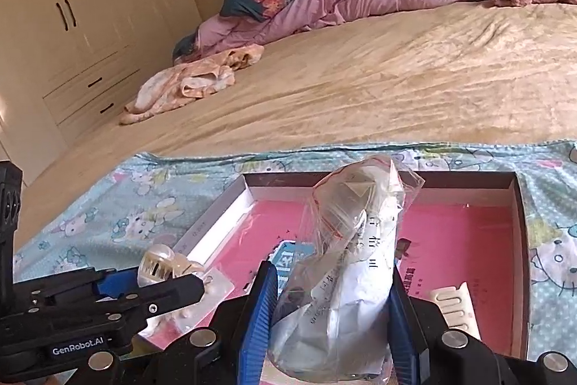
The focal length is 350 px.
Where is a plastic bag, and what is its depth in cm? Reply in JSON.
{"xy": [348, 268], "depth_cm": 9.8}
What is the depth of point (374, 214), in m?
0.10
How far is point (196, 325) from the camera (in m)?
0.26
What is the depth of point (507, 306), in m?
0.21
